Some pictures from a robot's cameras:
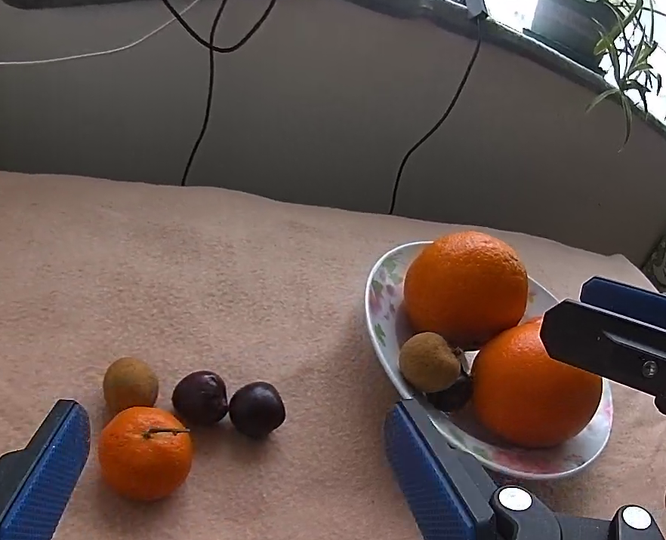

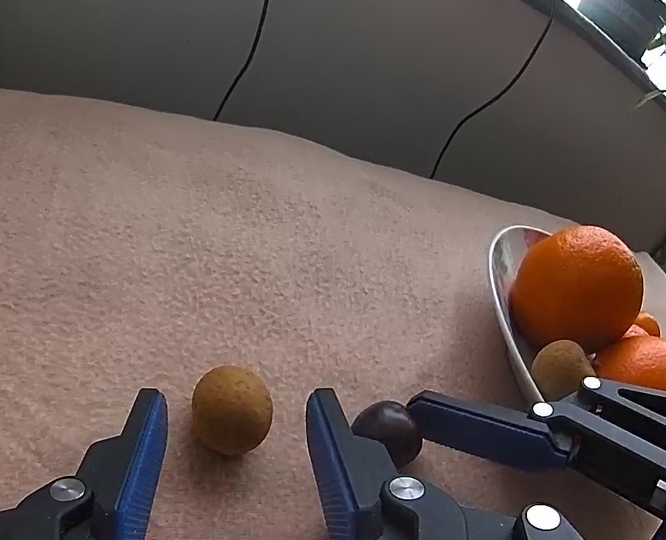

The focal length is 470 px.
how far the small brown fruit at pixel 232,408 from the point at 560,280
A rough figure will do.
0.16 m
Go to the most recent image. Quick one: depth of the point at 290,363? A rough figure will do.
0.17 m
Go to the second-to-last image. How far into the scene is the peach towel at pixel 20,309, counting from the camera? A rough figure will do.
0.20 m
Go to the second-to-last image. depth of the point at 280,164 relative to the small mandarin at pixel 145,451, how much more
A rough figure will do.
0.34 m
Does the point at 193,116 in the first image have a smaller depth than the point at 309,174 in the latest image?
No
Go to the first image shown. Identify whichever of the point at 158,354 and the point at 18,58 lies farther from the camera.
The point at 18,58
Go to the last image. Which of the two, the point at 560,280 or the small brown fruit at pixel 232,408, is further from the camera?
The point at 560,280
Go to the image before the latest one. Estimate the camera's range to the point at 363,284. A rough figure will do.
0.30 m
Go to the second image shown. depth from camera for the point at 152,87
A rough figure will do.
0.36 m
